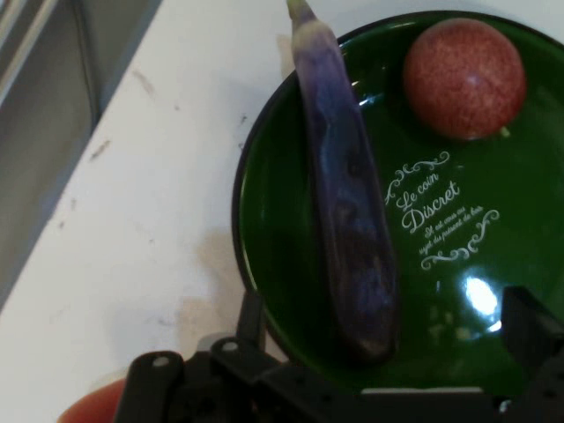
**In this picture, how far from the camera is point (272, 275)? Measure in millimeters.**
About 315 mm

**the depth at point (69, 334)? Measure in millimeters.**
About 348 mm

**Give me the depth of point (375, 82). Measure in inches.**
About 13.0 in

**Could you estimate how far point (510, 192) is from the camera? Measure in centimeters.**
About 31.3 cm

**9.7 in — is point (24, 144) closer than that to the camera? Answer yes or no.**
No

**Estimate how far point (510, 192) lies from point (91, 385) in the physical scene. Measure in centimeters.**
About 28.3 cm

